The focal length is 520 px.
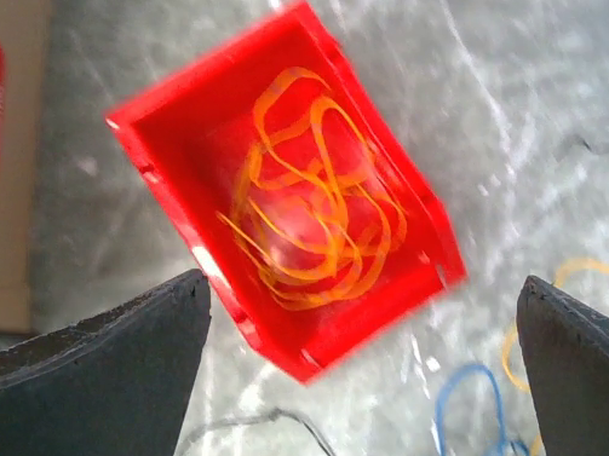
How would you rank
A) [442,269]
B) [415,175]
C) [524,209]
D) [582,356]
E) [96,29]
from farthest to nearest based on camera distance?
[96,29] → [524,209] → [442,269] → [415,175] → [582,356]

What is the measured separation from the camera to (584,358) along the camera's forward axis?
0.09 m

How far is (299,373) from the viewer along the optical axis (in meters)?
0.30

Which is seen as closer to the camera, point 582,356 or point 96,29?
point 582,356

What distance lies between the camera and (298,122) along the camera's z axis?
1.133ft

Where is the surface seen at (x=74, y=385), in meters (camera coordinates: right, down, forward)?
(-0.036, 0.025, 0.090)

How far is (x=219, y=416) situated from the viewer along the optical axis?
35.0 cm

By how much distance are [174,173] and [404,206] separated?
133 mm

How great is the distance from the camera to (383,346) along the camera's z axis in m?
0.34

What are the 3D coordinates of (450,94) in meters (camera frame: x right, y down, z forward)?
(0.100, -0.090, 0.344)

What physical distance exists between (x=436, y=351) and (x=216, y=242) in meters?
0.16

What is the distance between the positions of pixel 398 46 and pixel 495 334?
206 millimetres

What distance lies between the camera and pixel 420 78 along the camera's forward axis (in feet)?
1.13

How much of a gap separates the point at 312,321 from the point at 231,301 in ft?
0.23

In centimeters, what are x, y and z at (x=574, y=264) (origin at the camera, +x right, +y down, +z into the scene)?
(18.5, 2.5, 33.5)

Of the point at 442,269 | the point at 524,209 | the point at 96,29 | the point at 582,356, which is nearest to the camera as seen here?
the point at 582,356

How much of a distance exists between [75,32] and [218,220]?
0.16 m

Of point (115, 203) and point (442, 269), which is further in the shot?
point (115, 203)

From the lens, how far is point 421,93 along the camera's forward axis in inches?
13.58

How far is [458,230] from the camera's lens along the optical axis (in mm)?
341

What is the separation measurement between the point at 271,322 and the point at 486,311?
5.77 inches

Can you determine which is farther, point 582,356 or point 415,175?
point 415,175

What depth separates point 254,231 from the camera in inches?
13.55
